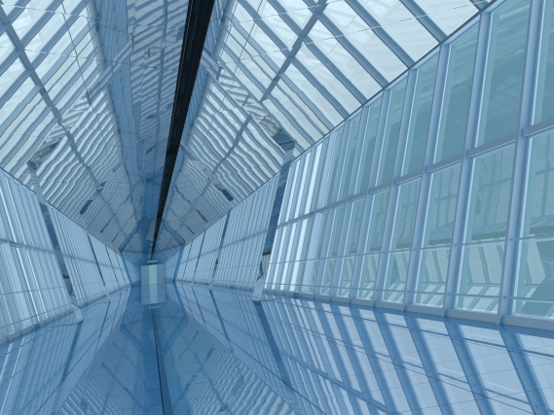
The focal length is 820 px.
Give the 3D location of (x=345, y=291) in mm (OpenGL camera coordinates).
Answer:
(2621, -3017, -32978)

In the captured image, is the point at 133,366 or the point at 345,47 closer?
the point at 133,366

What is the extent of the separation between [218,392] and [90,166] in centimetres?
1652

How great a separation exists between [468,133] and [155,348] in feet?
17.9

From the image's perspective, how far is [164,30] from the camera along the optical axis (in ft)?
30.7

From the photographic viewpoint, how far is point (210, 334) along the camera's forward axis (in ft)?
46.3

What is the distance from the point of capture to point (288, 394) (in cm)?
699

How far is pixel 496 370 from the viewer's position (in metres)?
6.80

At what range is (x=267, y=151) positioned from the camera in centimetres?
2490

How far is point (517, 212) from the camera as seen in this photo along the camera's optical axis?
10.4 m

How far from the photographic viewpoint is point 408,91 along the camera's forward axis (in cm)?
1661

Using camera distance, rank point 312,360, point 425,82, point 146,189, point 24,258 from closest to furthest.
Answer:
point 312,360 < point 24,258 < point 146,189 < point 425,82

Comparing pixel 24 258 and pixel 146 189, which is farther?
pixel 146 189

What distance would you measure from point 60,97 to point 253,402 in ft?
28.2

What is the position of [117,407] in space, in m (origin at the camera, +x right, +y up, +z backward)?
(-1.25, -1.53, -7.45)

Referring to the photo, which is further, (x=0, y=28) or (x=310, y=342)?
(x=310, y=342)

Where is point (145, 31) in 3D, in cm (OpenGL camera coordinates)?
(-153, 200, -948)

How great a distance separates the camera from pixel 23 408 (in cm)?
811

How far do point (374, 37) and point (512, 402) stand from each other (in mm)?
7888

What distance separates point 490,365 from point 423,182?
24.8 ft

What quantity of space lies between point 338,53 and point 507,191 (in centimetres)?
2095

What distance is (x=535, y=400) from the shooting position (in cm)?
543

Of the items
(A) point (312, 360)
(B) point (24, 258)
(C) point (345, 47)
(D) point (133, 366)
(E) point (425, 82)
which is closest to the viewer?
(A) point (312, 360)
